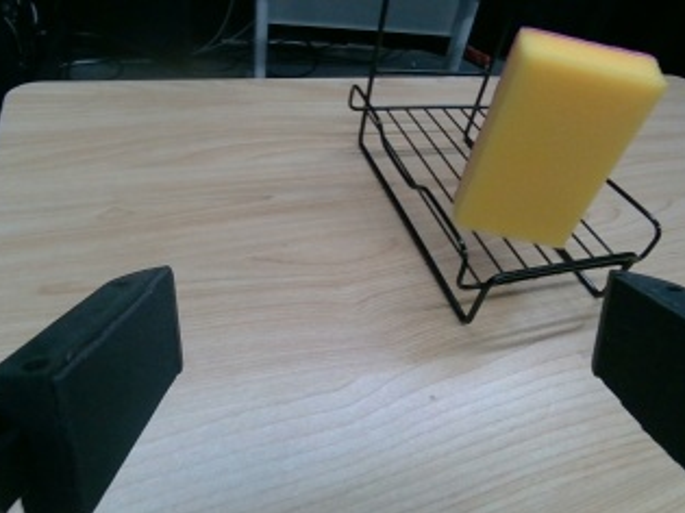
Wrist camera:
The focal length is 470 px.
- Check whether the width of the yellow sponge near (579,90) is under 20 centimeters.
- yes
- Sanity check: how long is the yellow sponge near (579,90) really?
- 10.9 centimeters
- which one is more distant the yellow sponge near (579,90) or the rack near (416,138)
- the rack
